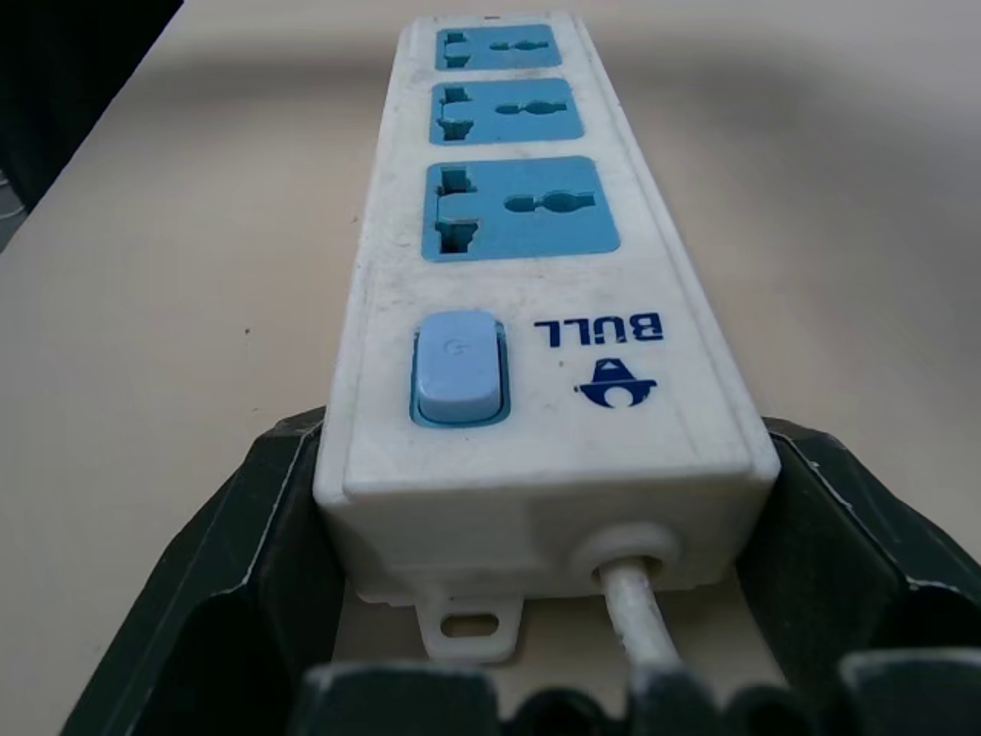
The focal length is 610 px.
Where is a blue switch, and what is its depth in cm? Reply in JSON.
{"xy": [459, 370], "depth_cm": 7.5}
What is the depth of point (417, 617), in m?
0.093
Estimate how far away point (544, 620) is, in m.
0.092
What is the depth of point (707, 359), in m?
0.079
